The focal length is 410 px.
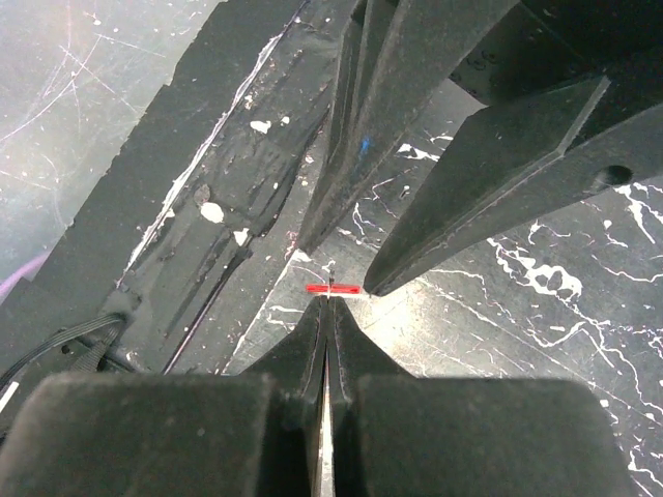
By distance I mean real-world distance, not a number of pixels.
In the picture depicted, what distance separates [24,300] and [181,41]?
23.0 cm

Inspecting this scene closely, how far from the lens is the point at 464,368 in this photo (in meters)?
0.30

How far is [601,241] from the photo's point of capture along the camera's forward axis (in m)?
0.31

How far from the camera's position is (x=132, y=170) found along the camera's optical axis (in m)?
0.31

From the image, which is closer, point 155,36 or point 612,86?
point 612,86

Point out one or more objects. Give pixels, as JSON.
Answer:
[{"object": "red-headed key", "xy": [334, 290]}]

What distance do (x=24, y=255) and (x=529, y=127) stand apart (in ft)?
1.13

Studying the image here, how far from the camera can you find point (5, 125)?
0.31 m

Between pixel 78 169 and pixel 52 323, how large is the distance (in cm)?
11.7

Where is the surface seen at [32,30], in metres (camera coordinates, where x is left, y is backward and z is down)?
(0.235, -0.315, -0.174)

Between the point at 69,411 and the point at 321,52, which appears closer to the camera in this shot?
the point at 69,411

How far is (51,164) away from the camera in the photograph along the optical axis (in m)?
0.31

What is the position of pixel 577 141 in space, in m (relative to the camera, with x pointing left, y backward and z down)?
(-0.053, -0.087, -0.024)

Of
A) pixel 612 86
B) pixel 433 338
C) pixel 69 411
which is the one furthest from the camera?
pixel 433 338

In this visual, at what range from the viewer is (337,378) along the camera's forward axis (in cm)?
7.6

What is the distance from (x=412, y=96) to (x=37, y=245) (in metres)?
0.32

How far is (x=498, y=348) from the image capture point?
303 millimetres

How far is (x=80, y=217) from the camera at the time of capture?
0.30 metres
